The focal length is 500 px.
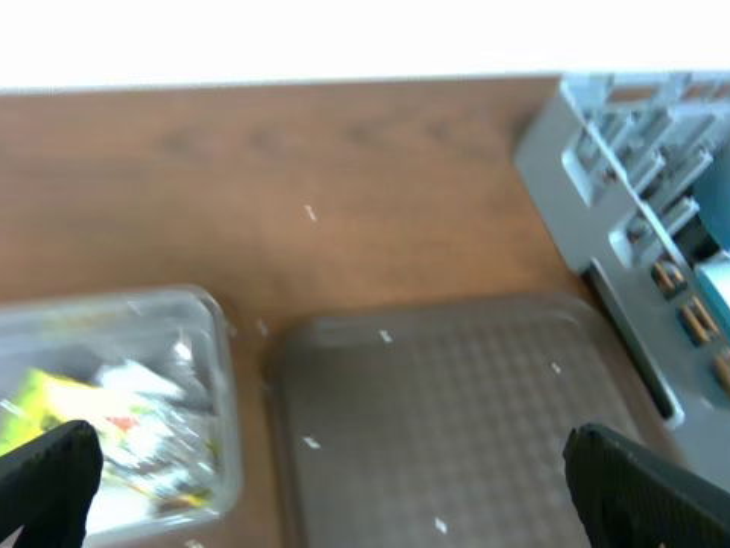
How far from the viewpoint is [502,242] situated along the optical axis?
1.627 ft

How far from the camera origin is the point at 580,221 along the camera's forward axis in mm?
469

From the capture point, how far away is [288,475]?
1.125ft

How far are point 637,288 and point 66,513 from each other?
43.4 cm

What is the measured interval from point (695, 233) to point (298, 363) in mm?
395

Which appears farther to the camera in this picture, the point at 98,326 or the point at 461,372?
the point at 461,372

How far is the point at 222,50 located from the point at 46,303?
1.058 feet

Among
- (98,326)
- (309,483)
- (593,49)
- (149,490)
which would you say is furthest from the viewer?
(593,49)

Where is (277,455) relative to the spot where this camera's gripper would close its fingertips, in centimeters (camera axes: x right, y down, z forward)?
(-5.7, 9.6, 25.4)

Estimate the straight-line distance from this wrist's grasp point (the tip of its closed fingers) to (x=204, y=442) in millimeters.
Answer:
255

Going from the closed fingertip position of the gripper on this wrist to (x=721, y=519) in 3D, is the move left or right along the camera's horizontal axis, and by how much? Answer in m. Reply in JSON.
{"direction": "right", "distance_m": 0.051}

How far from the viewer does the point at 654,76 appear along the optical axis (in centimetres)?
51.9

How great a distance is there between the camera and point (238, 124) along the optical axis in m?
0.528

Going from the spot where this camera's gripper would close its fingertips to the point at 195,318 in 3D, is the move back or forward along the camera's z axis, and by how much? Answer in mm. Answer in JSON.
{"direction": "forward", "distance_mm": 216}

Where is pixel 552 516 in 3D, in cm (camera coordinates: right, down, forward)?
(13.4, 17.3, 35.8)

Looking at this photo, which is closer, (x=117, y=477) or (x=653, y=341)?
(x=117, y=477)

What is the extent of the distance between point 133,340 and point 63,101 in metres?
0.335

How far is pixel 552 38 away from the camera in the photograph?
620mm

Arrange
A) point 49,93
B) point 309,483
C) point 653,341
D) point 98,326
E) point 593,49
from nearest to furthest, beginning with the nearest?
point 98,326 < point 309,483 < point 653,341 < point 49,93 < point 593,49

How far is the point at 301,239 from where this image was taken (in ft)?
1.506

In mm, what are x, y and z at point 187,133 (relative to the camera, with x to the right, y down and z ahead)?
(-187, -148, 510)

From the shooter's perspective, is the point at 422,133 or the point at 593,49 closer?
the point at 422,133

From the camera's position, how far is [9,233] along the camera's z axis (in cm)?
41.4

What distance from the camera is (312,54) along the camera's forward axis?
1.842ft

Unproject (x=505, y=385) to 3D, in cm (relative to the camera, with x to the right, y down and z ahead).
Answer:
(11.4, 9.1, 40.7)

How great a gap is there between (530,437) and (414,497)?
0.343 feet

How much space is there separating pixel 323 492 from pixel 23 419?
20.1 centimetres
